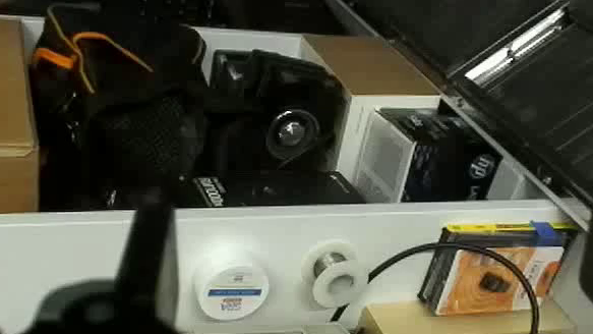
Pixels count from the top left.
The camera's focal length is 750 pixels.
how far away is the spot at pixel column 179, row 180 from the camera in this shot
Tell me briefly.
Roughly 68.8 cm from the viewpoint.

What's the distance to the spot at pixel column 17, row 176 from the camera position? Tell me briefly.
The camera is 60.3 cm from the spot at pixel column 17, row 176.

I want the depth gap: how far behind the spot at pixel column 85, row 299 is the spot at pixel column 17, row 299? Tell me briefly.
It's 47.5 cm farther away.

please estimate depth for the spot at pixel column 23, row 167
Tell me briefly.
Around 60.1 cm.

